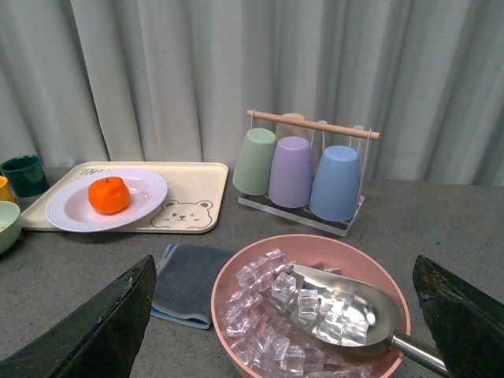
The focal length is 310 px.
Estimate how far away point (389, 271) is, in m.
0.492
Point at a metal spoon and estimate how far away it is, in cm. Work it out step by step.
Location: (373, 305)
Opposite edges: (347, 360), (369, 284)
Size in the image = sqrt((369 - 347)^2 + (360 - 284)^2) = 79 px
Actual size ≈ 8.0 cm
Distance = focal length * actual size / size in the image = 310 * 8.0 / 79 = 31.4 cm
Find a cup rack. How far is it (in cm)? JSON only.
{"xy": [302, 216], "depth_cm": 59.5}
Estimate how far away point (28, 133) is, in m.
0.774
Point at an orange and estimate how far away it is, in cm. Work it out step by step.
Location: (109, 192)
Opposite edges: (103, 178), (114, 213)
Size in the image = sqrt((114 - 103)^2 + (213 - 178)^2) = 37 px
Actual size ≈ 7.2 cm
Distance = focal length * actual size / size in the image = 310 * 7.2 / 37 = 60.3 cm
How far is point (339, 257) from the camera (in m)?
0.393
